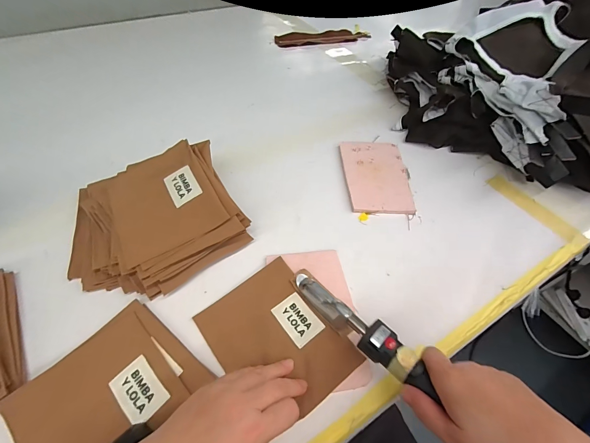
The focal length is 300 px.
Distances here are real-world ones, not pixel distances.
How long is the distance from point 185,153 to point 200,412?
338 millimetres

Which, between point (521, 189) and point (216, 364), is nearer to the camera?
point (216, 364)

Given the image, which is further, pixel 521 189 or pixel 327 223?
pixel 521 189

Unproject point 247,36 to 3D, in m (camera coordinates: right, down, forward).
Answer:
(-0.149, -0.577, 0.927)

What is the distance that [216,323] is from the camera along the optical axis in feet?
1.21

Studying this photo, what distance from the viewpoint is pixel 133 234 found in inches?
15.44

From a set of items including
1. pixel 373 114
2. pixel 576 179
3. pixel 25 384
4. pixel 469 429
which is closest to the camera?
pixel 469 429

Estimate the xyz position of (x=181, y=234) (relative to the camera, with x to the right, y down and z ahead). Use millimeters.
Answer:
(-148, 17, 388)

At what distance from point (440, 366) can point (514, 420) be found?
0.06 meters

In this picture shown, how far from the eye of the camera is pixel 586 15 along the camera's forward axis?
3.200 ft

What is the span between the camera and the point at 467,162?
587mm

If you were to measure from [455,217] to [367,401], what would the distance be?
0.33 metres

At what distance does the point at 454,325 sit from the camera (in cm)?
38.3

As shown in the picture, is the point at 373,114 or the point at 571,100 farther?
the point at 373,114

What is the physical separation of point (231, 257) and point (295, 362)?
16.4 cm

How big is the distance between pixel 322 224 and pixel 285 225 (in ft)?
0.19

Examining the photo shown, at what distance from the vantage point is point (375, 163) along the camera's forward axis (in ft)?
1.83

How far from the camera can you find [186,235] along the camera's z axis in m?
0.39

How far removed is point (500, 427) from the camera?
0.23 m

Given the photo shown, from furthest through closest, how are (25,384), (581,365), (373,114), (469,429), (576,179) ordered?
(581,365) > (373,114) > (576,179) > (25,384) > (469,429)

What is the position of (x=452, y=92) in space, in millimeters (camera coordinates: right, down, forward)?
(310, -254, 586)

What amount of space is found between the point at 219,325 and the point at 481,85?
1.982 feet

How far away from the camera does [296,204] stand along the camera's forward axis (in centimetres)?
49.1
